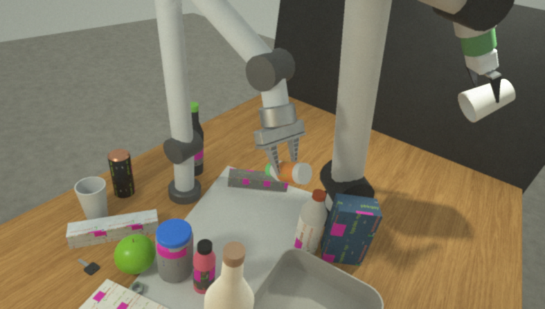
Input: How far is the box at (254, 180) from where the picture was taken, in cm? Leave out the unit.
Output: 98.3
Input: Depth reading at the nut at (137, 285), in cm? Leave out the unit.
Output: 69.4
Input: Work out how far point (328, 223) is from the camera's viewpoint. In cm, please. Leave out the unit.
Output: 80.1
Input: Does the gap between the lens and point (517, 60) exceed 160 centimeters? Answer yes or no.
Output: No
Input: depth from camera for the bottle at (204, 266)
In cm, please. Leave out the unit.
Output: 65.4
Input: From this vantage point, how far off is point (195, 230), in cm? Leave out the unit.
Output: 84.5
